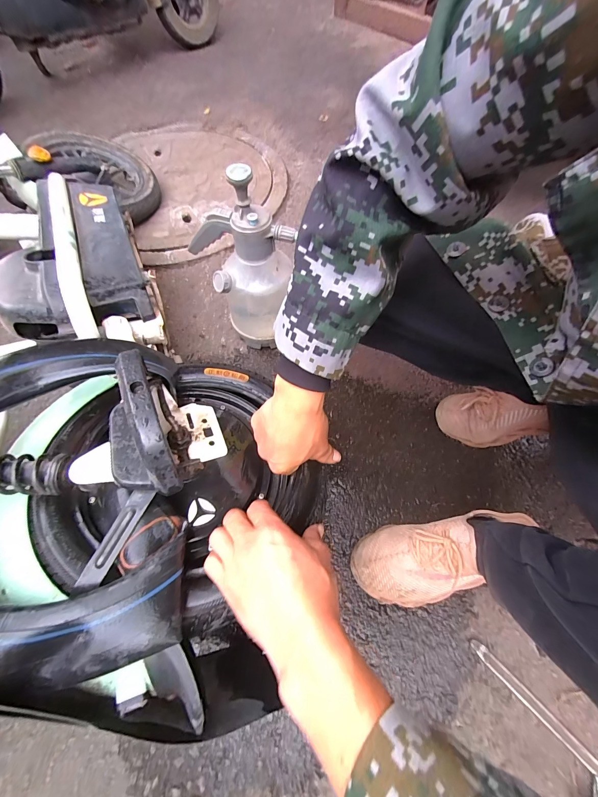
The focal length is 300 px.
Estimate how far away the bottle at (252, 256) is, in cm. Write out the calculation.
Edges: (236, 163), (272, 348)
Actual span ≈ 36.8 cm
Span in the image = sqrt((272 - 236)^2 + (348 - 163)^2) = 188 px
Depth = focal length * actual span / span in the image = 300 * 36.8 / 188 = 58.7 cm
